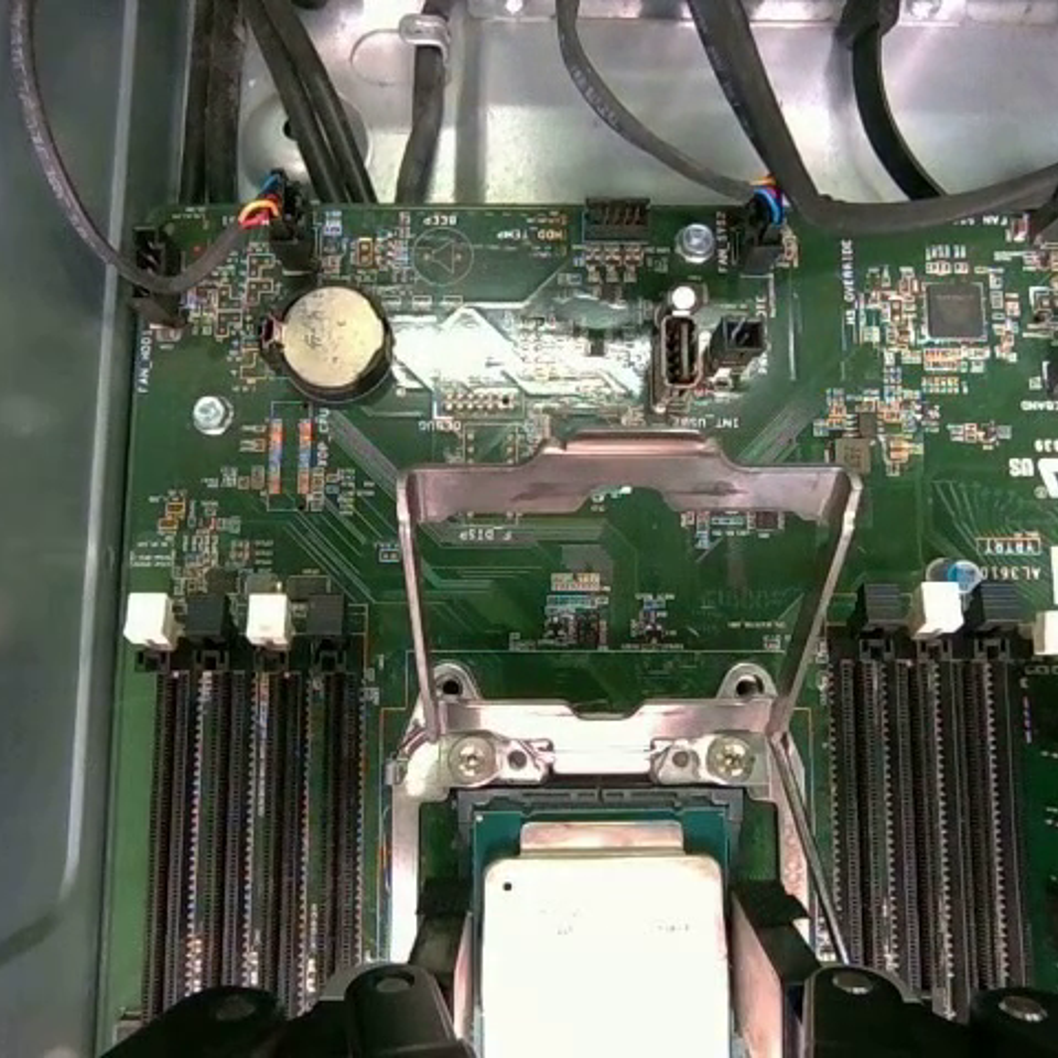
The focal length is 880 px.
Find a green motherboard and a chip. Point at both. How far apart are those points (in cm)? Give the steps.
Green motherboard: at (1030, 402), depth ≈ 17.1 cm
Chip: at (951, 303), depth ≈ 17.3 cm
Offset across the image ≈ 2.5 cm
Depth offset = 17.3 − 17.1 = 0.2 cm
Straight-line distance = √(offset across the image² + depth offset²) = √(2.5² + 0.2²) = 2.5 cm
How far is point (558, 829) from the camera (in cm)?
15.4
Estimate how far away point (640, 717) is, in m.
0.159
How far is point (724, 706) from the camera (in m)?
0.160
